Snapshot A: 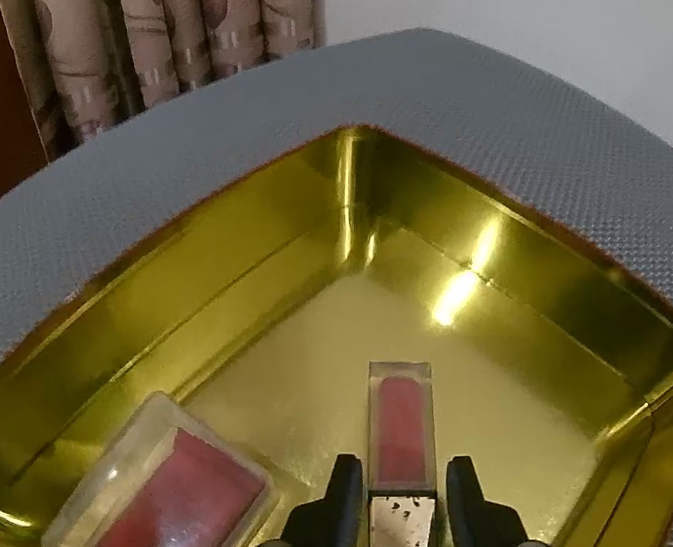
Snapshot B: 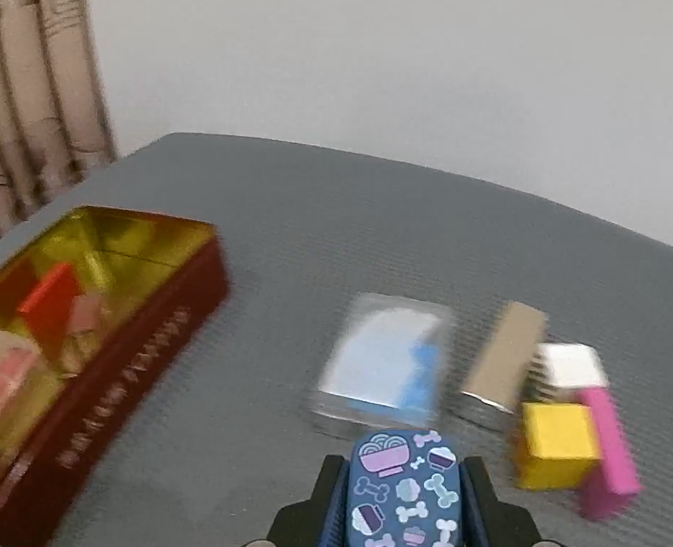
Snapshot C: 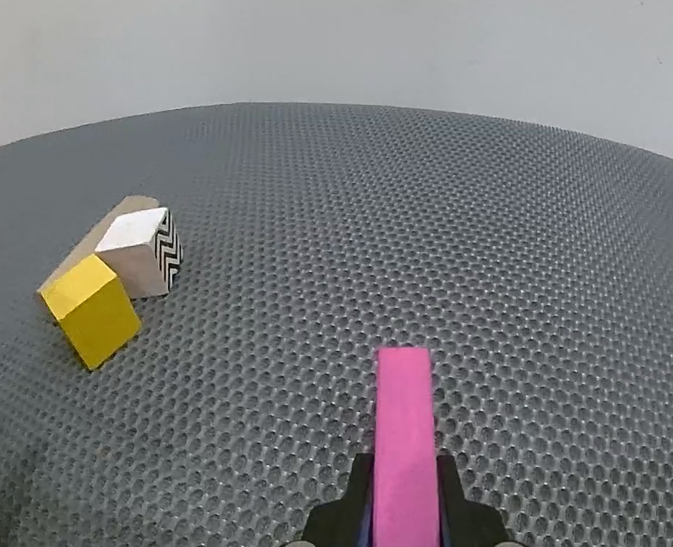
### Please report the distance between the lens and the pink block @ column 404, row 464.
about 10.1 cm

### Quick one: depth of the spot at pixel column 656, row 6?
about 26.4 cm

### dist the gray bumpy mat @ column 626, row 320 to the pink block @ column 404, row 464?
about 16.2 cm

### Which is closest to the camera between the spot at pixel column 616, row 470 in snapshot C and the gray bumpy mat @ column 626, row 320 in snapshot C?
the spot at pixel column 616, row 470 in snapshot C

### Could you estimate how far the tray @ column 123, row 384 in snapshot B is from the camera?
about 22.5 cm

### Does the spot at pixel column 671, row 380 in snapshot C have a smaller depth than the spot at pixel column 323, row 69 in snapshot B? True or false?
true

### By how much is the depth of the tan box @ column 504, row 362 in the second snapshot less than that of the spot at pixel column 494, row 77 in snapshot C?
15.7 cm

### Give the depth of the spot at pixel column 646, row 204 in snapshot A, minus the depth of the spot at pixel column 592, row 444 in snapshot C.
7.5 cm

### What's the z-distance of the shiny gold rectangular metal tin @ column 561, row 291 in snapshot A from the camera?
about 15.4 cm

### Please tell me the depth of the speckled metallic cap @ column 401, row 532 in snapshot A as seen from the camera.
about 8.6 cm

